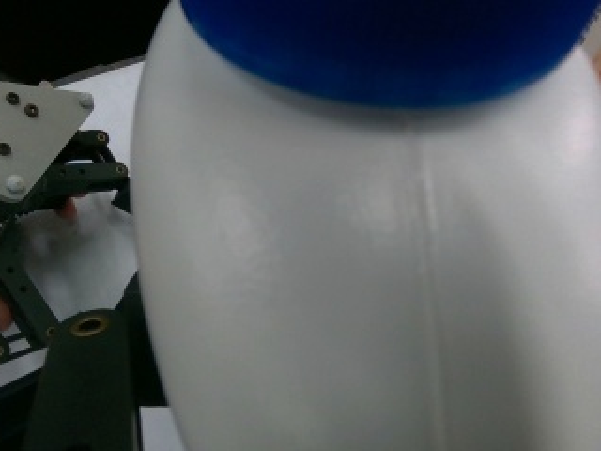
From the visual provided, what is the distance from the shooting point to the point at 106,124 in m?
0.32

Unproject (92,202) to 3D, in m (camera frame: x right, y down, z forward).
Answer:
(-0.146, -0.017, 0.279)

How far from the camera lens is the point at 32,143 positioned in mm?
153

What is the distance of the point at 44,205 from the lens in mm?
232

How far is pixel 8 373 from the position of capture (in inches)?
8.20

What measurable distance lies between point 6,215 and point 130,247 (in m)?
0.09

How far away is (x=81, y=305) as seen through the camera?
23.6 centimetres

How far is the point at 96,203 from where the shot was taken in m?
0.28

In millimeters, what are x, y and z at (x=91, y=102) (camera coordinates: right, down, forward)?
(-92, -54, 174)

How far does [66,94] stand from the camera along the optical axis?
169 mm

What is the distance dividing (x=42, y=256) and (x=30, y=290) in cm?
8.7

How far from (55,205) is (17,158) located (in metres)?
0.10

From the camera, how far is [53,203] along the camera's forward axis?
23.7 centimetres

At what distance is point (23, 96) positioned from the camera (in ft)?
0.51

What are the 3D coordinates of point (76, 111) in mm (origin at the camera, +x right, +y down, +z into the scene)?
(-97, -49, 170)

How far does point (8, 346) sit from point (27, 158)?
0.08 m
